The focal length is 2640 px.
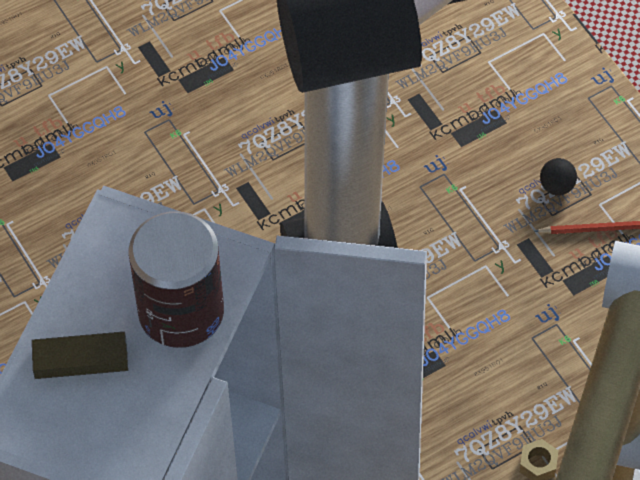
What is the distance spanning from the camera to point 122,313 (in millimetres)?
2272

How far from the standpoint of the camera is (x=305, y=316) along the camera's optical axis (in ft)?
7.872

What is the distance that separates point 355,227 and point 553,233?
403mm

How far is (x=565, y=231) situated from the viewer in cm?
300.1

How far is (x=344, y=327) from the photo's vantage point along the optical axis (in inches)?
94.78

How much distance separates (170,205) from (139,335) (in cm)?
78.6

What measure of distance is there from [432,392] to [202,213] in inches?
13.71

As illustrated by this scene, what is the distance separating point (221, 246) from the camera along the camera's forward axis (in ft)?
7.560

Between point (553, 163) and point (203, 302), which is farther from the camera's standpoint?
point (553, 163)

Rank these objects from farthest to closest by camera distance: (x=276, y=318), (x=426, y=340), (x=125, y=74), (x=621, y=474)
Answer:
(x=125, y=74), (x=426, y=340), (x=621, y=474), (x=276, y=318)

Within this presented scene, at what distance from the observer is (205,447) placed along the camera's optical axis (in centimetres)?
223.6

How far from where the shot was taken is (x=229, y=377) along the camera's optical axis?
2.540 meters

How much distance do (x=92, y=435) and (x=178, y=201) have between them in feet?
2.800

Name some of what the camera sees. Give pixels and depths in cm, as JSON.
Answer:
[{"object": "can", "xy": [177, 279], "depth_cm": 216.1}, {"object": "block", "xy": [79, 355], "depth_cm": 223.3}]

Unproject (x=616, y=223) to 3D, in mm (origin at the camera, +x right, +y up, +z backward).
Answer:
(337, 19, -3002)

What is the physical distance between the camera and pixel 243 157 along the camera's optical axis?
3.068 metres

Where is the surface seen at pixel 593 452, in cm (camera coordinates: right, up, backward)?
(24.3, -18.9, -234.8)

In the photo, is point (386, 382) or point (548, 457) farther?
point (548, 457)
